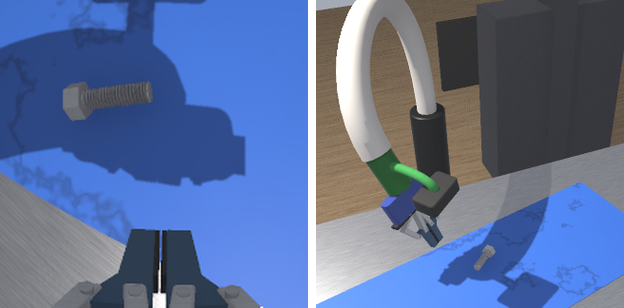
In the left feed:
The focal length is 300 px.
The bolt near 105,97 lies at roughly 15.5 cm from the camera.
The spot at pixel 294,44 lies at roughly 15.0 cm from the camera.
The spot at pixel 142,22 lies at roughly 16.8 cm from the camera.
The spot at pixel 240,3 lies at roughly 15.7 cm from the camera.
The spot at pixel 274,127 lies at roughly 15.1 cm from the camera.
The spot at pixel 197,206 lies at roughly 15.8 cm from the camera.
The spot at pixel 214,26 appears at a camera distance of 15.9 cm.
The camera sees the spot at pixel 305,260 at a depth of 14.5 cm.
